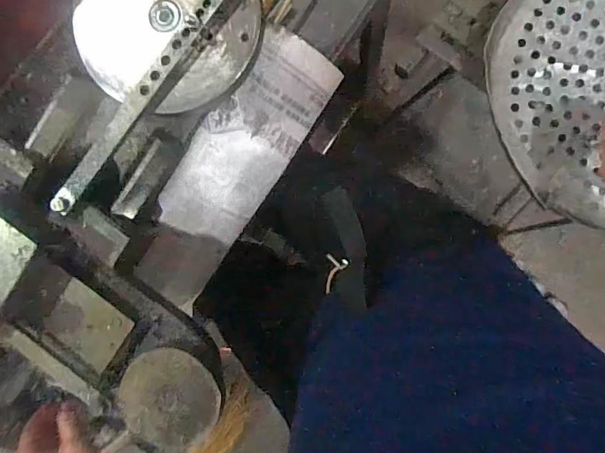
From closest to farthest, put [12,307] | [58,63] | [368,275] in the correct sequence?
[12,307], [368,275], [58,63]

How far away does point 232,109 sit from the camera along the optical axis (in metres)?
0.54

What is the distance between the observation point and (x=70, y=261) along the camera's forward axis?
1.473 feet

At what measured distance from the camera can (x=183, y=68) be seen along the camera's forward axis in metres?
0.44

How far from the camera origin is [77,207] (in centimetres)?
45.6

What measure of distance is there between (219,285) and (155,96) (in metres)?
0.34

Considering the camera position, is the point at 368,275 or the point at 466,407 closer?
the point at 466,407

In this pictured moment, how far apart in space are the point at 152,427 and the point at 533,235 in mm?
1121

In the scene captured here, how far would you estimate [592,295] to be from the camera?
1.21 m

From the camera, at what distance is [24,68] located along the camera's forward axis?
604 millimetres

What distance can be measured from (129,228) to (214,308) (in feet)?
0.85

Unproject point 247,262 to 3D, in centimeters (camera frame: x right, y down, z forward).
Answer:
(-8.5, 5.6, 68.6)

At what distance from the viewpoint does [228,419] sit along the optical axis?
1.36 metres

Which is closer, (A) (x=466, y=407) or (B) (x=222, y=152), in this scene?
(A) (x=466, y=407)

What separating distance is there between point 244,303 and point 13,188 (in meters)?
0.35

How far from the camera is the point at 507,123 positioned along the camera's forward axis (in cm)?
55.0

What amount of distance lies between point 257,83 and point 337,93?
0.12m

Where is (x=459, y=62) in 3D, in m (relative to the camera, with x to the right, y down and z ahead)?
(0.202, -0.212, 0.570)

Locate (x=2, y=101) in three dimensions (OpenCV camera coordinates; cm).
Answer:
(-40.3, -16.8, 59.3)

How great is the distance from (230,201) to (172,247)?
0.10m

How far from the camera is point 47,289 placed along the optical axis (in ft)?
1.45

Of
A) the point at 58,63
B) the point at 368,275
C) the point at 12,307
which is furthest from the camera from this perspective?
the point at 58,63

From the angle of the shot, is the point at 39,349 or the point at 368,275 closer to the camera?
the point at 39,349
